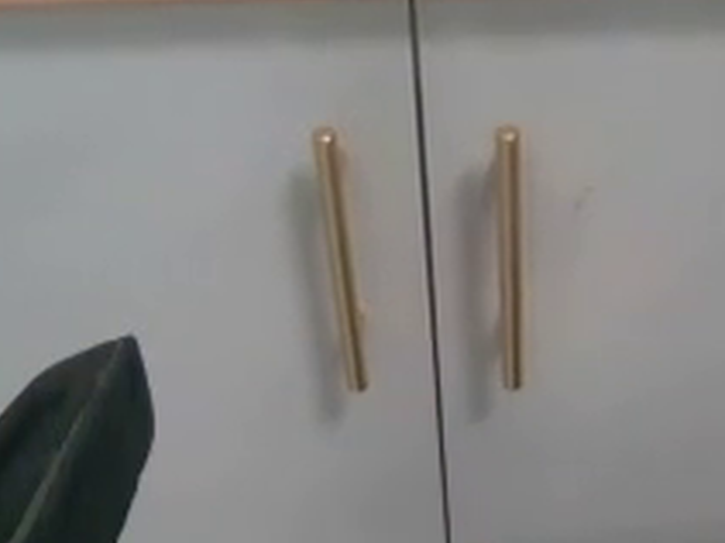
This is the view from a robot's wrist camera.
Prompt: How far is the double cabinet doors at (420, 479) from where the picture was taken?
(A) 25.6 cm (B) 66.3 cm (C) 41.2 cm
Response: (B)

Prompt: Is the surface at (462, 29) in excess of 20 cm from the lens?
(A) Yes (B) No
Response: (A)

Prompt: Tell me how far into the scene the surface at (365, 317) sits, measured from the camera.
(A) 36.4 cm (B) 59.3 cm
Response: (B)

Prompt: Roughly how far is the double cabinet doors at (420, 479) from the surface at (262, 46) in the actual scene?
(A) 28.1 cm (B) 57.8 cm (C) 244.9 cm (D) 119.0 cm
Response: (A)

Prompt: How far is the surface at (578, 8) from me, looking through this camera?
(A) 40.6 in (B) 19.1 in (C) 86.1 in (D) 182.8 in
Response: (B)

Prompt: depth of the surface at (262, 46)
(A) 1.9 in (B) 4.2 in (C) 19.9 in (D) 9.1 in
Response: (C)

